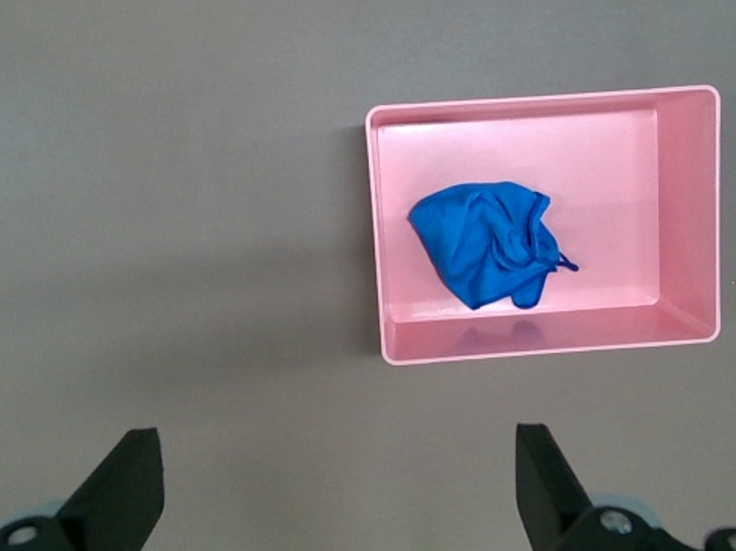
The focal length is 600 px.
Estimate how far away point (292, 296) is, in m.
0.660
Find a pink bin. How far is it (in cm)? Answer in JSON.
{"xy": [544, 344], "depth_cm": 59.2}
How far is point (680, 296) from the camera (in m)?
0.622
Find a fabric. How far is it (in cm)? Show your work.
Pixel: (487, 240)
Edges: (468, 182), (518, 307)
Apparent span = √((518 - 468)² + (307 - 182)²) = 135 px
Actual span ≈ 14.4 cm
Distance = focal length × actual span / apparent span = 600 × 14.4 / 135 = 64.0 cm
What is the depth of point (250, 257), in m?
0.654
